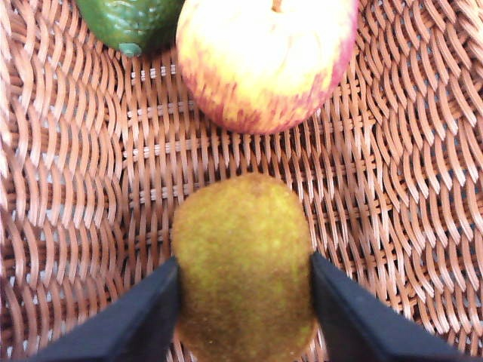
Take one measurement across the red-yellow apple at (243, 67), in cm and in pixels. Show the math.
True size ~ 6.4 cm
Endpoints: (179, 67), (346, 67)
Apparent size = 346 - 179 = 167 px
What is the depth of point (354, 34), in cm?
12.8
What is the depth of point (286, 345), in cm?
11.1
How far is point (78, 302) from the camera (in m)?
0.135
